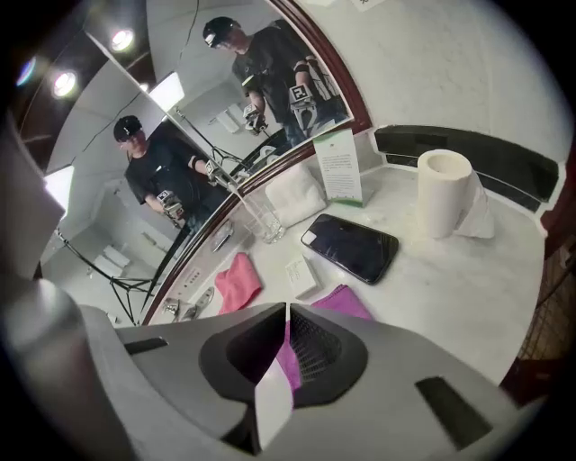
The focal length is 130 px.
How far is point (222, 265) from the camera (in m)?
0.45
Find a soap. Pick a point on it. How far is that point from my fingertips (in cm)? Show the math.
Where the fingertips would meet: pixel (281, 297), depth: about 10.7 cm
Soap: pixel (300, 277), depth: about 21.5 cm
Forward = object depth - fingertip depth = 21.5 - 10.7 = 10.8 cm
Right of the fingertips: about 2.4 cm
Down from the fingertips: about 1.9 cm
Distance = sqrt(forward^2 + right^2 + down^2) = sqrt(10.8^2 + 2.4^2 + 1.9^2) = 11.2 cm
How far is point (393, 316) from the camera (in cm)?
12.6
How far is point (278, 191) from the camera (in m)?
0.33
